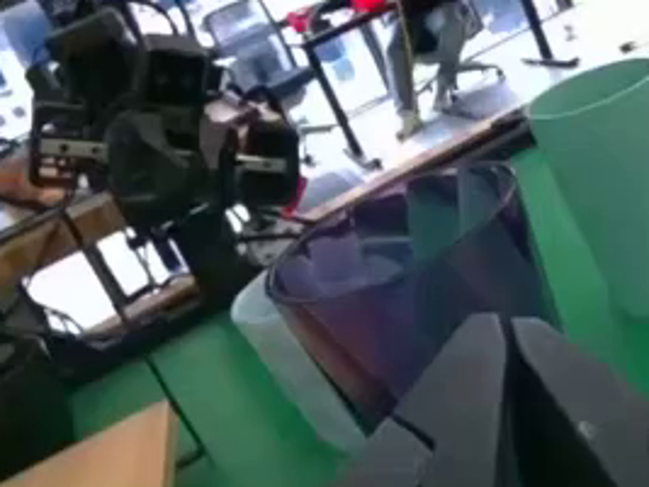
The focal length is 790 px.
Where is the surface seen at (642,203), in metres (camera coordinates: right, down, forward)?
(0.168, -0.021, 0.397)

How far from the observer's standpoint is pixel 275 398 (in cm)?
56.3

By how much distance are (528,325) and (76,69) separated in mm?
568

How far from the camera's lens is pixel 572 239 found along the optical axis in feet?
1.850

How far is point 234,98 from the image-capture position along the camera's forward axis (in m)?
0.623

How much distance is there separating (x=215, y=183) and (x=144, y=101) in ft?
0.255

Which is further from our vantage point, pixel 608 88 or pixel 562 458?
pixel 608 88

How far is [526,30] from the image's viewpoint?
4468mm

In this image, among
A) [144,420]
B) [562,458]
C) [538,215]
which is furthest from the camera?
[538,215]

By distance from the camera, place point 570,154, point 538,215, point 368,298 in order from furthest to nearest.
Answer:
point 538,215 > point 570,154 > point 368,298

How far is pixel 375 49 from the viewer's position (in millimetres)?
4379

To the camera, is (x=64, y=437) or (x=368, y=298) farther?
(x=64, y=437)

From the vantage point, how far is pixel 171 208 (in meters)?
0.582

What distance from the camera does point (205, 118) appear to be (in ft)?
1.976

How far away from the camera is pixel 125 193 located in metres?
0.573

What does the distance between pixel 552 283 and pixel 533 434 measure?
452 mm

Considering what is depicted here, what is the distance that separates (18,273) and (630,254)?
5.441ft

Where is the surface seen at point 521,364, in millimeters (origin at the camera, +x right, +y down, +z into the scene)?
(23, 14, 89)

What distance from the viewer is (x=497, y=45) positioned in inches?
176.48

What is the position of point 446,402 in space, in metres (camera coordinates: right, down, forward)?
(0.012, 0.015, 0.077)

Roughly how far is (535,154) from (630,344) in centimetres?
39.3

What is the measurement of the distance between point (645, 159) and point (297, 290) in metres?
0.214

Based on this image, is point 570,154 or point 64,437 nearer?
point 570,154
